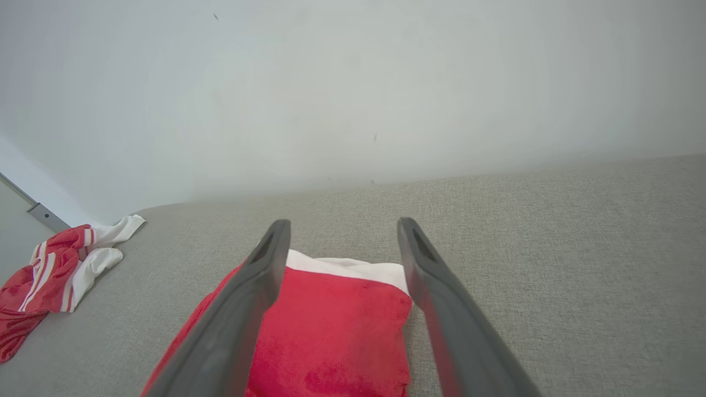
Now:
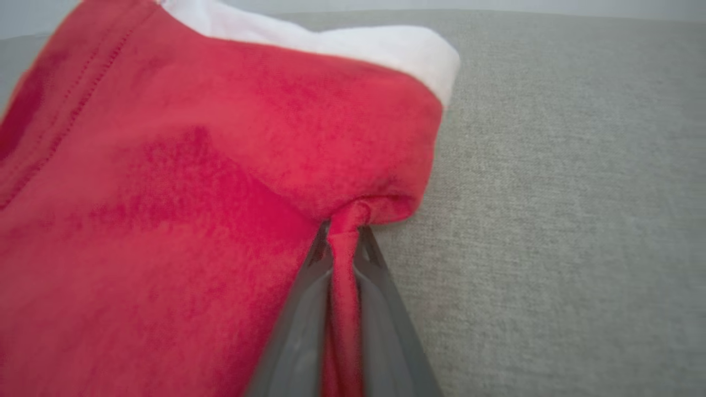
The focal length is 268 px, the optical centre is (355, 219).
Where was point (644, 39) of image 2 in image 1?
[580, 213]
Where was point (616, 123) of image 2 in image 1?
[543, 296]
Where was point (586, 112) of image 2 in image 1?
[523, 287]
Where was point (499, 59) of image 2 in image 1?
[468, 243]
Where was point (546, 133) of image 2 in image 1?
[493, 306]
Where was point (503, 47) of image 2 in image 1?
[473, 231]
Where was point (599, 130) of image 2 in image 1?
[530, 303]
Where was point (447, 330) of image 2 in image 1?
out of view
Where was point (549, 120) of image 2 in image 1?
[496, 295]
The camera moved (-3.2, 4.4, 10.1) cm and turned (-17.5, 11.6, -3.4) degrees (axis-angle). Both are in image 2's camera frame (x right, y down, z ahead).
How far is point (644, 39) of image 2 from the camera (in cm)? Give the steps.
Same point in image 1: (580, 213)
Lens distortion: too large to triangulate
Depth: about 15.7 cm
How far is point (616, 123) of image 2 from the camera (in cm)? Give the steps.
Same point in image 1: (543, 296)
Lens distortion: too large to triangulate
Depth: about 12.2 cm
